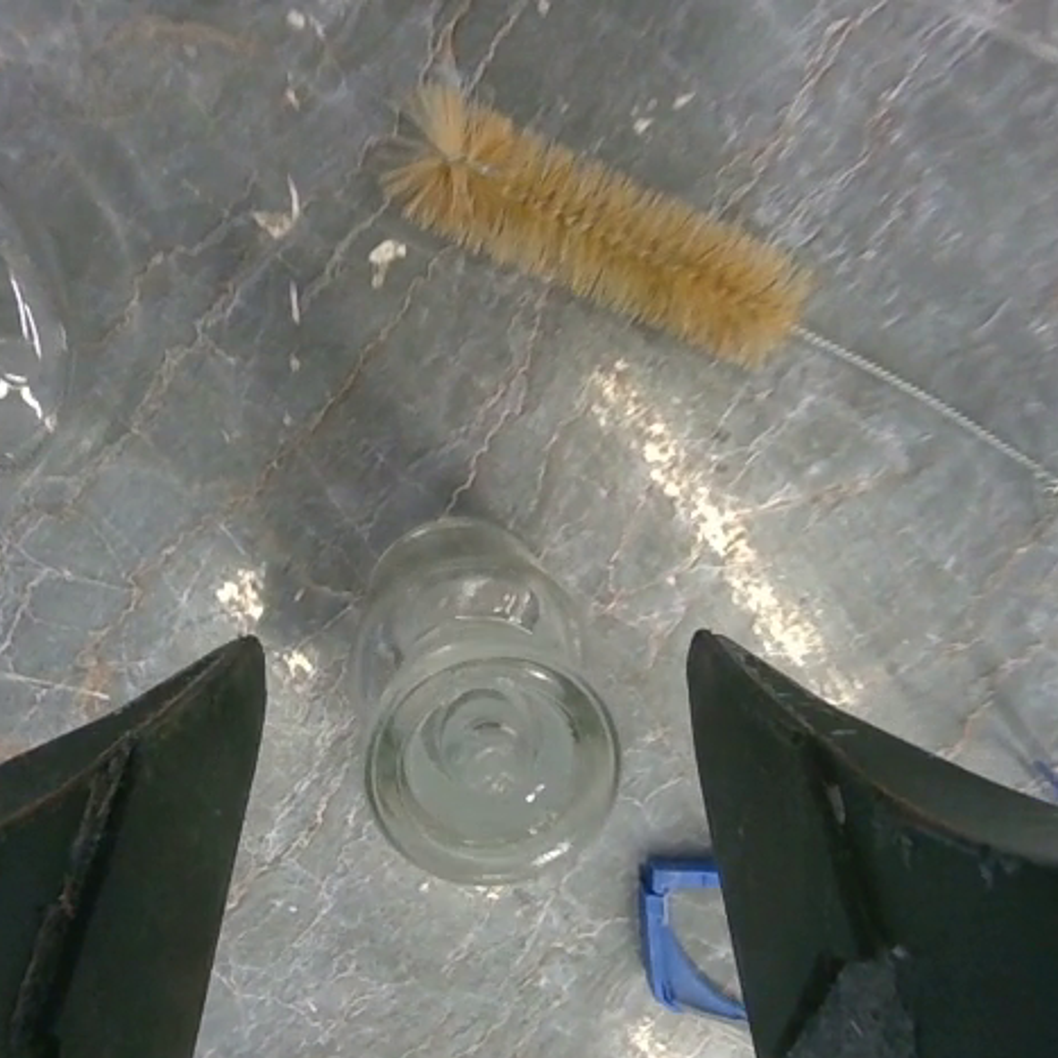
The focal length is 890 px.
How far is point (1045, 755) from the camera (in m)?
0.237
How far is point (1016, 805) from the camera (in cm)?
8.1
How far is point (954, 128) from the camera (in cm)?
20.4
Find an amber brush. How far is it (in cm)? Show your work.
Pixel: (485, 182)
Edges: (417, 146), (790, 332)
Size in pixels = √((790 − 417)² + (332 − 146)²) = 417 px
Real size ≈ 8.9 cm
Distance from the camera = focal length × real size ÷ size in pixels = 890 × 8.9 ÷ 417 = 19.0 cm
